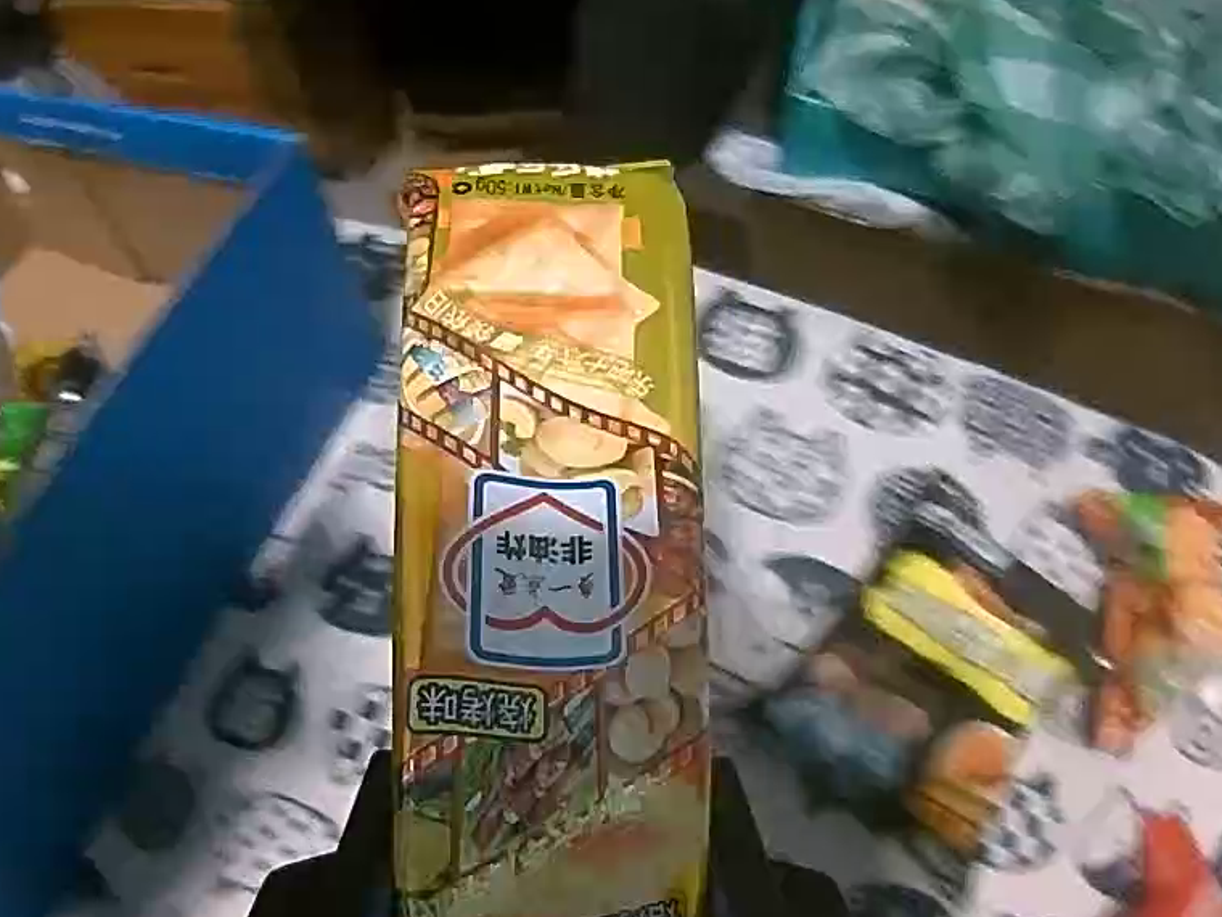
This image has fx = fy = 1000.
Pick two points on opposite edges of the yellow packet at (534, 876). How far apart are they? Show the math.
Physical size ≈ 3.1 cm
Edge pixels: (396, 876), (701, 876)
Apparent size = 701 − 396 = 305 px
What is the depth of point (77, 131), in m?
0.303
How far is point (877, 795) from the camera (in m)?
0.261
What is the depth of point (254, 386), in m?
0.292
